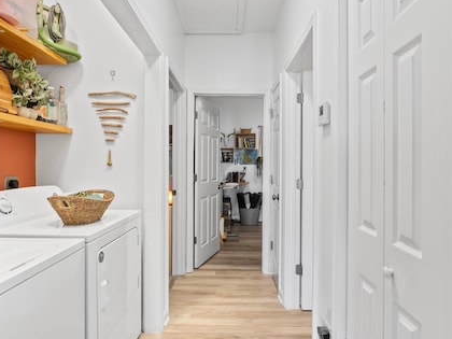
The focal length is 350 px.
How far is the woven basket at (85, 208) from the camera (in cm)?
178.6
